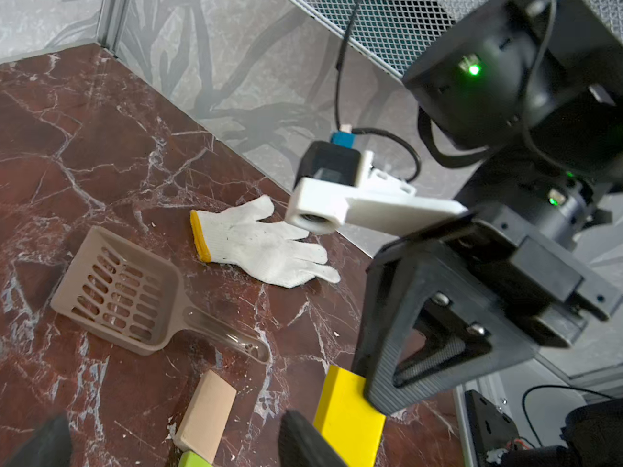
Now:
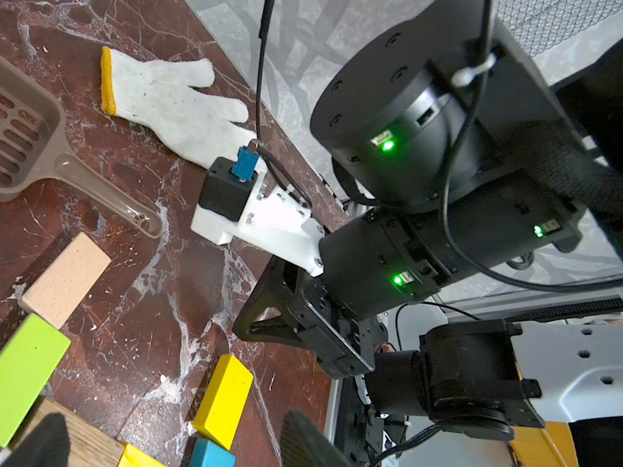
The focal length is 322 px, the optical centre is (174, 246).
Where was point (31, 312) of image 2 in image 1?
[187, 450]
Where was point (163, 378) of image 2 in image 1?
out of view
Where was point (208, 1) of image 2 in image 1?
[251, 144]
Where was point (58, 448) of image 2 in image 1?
on the gripper
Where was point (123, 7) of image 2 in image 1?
[196, 174]
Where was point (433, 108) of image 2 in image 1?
moved
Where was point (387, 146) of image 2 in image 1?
moved
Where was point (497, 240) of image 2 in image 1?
moved
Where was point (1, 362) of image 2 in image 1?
out of view
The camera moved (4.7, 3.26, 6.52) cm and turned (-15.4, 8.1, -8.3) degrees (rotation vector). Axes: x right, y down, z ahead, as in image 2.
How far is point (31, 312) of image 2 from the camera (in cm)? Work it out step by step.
Match in image 1: (187, 450)
Lens distortion: small, but non-square pixels can throw off triangulation
Estimated depth: about 19.7 cm
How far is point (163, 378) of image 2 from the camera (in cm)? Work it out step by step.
Match in image 1: out of view, so can't triangulate
Estimated depth: about 24.7 cm
